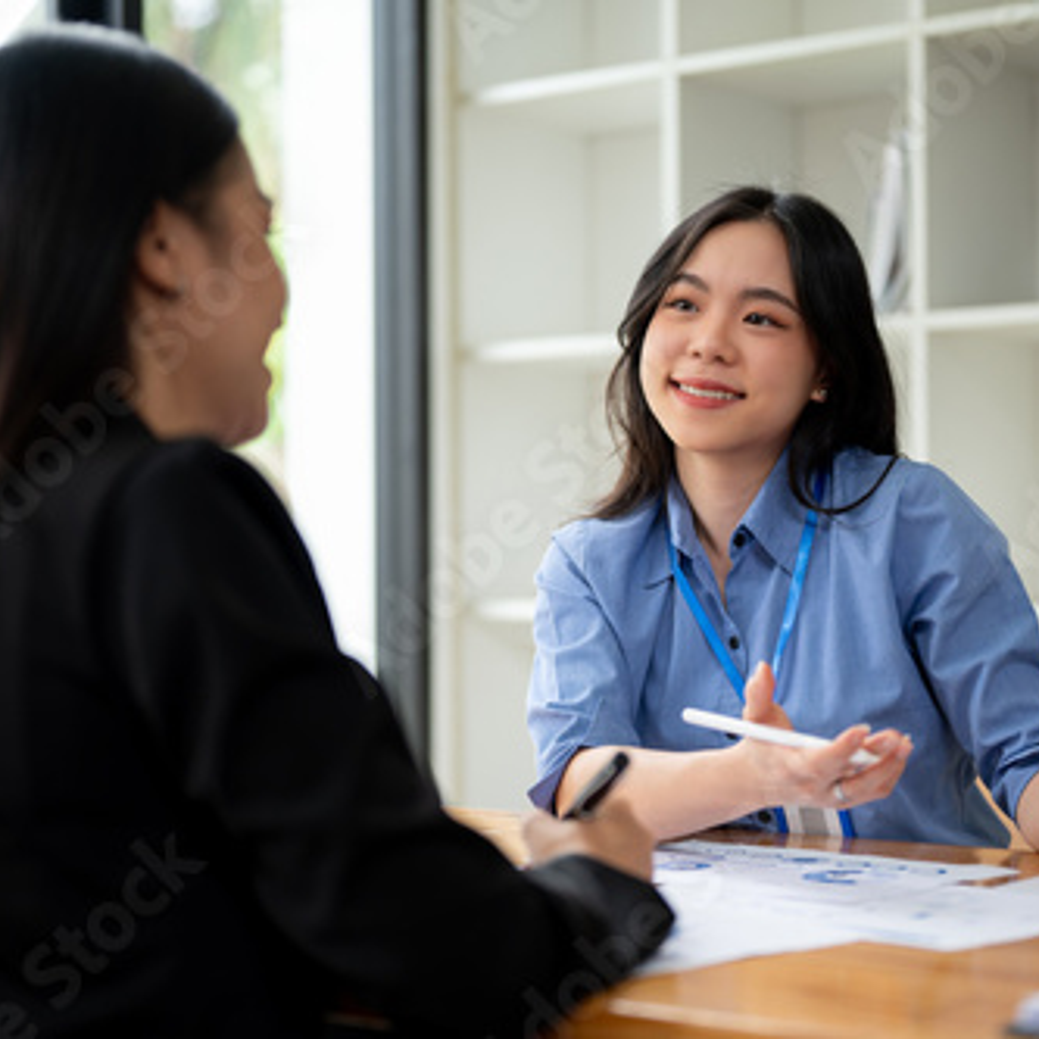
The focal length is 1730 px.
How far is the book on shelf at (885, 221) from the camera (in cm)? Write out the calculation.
Opposite edges: (892, 132), (890, 313)
Physical size ~ 31.9 cm
Size in the image = sqrt((892 - 890)**2 + (313 - 132)**2) = 181 px
Depth = focal length * physical size / size in the image = 1730 * 31.9 / 181 = 304.9 cm
